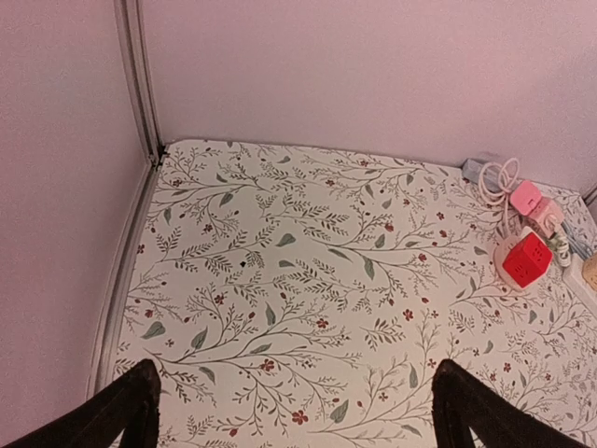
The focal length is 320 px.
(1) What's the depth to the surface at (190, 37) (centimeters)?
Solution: Depth: 40.5 cm.
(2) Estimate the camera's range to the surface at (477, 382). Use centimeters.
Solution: Estimated at 7.3 cm.
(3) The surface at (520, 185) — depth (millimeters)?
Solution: It's roughly 541 mm from the lens.
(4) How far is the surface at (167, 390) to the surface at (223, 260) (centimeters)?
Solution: Just about 19.2 cm.
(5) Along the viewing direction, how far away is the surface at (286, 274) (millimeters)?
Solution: Close to 436 mm.
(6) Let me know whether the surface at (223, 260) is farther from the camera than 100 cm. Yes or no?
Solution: No
